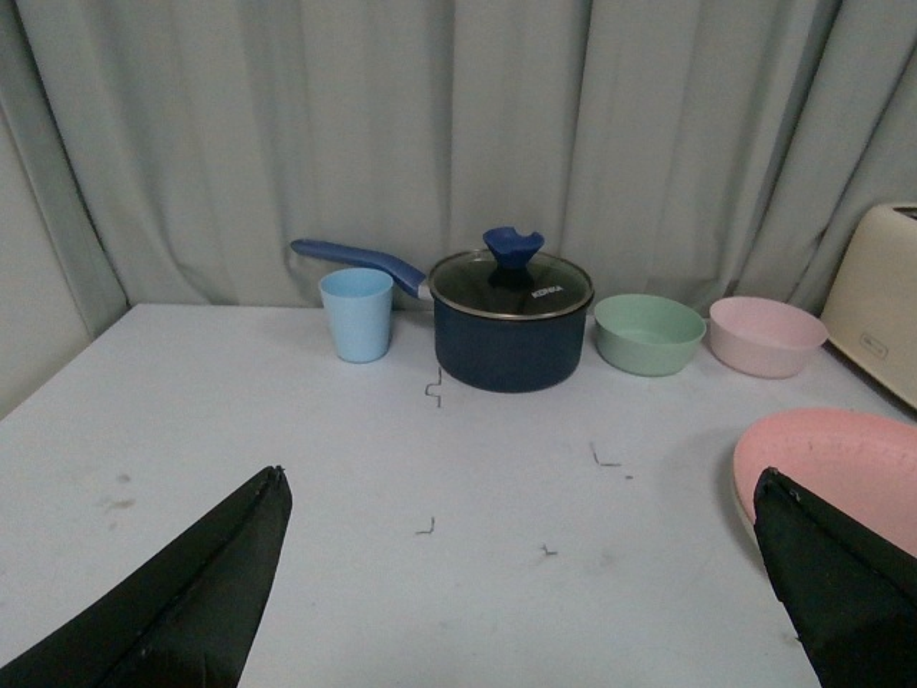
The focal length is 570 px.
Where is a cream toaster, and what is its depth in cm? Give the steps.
Pixel: (870, 308)
Opposite edges: (869, 211), (869, 373)
Size in pixels = 373 - 211 = 162 px
Real size ≈ 17.3 cm
Distance = focal length × real size / size in pixels = 570 × 17.3 / 162 = 60.9 cm
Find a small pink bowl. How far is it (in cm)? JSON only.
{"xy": [775, 351], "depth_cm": 58.5}
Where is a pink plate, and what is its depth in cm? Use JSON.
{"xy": [854, 457], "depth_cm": 48.4}
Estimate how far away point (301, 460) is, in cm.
49.2
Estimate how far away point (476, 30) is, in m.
0.52
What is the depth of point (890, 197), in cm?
60.7
